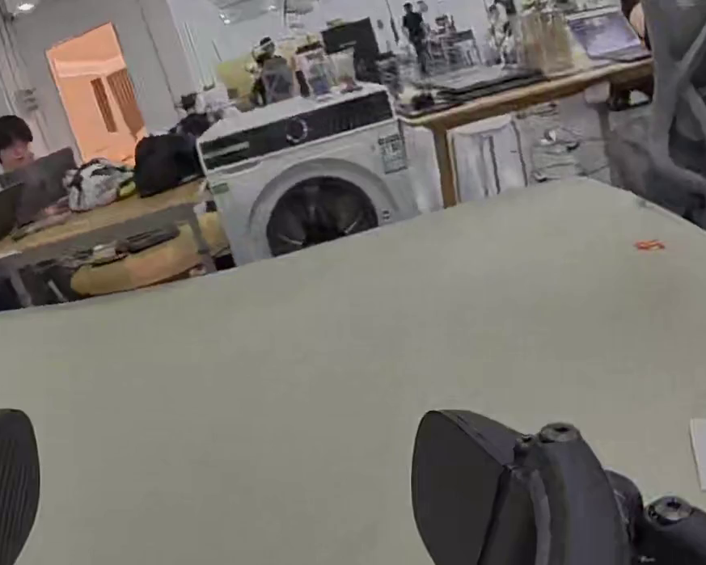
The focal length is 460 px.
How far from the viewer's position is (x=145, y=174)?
48.71 inches

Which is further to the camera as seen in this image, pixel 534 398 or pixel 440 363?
pixel 440 363

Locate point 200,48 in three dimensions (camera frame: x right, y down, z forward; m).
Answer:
(-2.191, -3.529, 6.031)

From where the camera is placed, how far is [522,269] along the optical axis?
77.1cm

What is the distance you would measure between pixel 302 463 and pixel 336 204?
1001mm

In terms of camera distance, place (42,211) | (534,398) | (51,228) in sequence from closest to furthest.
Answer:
(534,398)
(51,228)
(42,211)

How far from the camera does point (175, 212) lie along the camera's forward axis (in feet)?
3.839

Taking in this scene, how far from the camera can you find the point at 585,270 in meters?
0.712

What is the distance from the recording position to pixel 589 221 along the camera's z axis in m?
0.854

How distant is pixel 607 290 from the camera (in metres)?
0.649

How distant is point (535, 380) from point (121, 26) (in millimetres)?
6369

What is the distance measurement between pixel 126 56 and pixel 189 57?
0.882 meters

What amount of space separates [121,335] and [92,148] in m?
5.838

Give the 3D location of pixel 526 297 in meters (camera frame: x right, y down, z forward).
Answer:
(0.272, 0.029, 0.699)

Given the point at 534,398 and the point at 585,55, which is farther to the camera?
the point at 585,55

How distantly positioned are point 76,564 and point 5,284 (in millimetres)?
1501

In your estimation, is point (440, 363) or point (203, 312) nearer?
point (440, 363)

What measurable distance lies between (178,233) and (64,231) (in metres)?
0.760

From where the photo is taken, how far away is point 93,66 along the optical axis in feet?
16.400

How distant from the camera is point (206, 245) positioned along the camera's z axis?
1.458m

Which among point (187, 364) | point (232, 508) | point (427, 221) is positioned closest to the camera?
point (232, 508)

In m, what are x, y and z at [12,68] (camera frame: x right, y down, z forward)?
(-4.425, -2.803, 4.423)

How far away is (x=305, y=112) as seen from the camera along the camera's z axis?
122.9 centimetres
